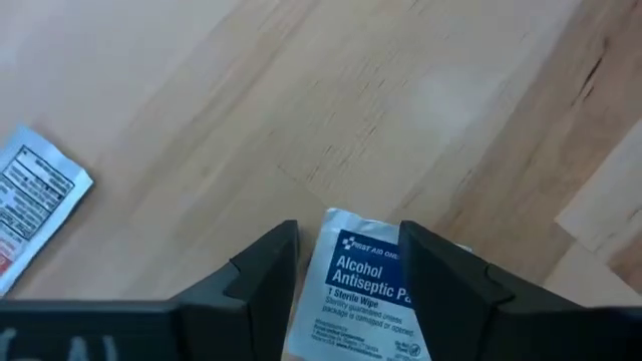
jaw tip to the small white packet at x=45, y=184 distance: 104 millimeters
